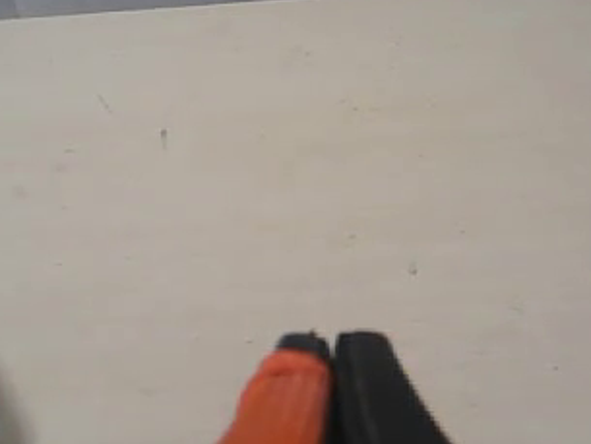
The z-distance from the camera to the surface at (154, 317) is 41.2 centimeters.
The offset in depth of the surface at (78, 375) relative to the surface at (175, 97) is -18.0 centimeters.
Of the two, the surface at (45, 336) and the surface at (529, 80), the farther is the surface at (529, 80).
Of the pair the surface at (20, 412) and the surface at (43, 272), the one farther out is the surface at (43, 272).
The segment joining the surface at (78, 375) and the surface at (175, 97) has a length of 22.5 centimeters.
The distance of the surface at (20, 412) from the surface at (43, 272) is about 8.5 centimeters.
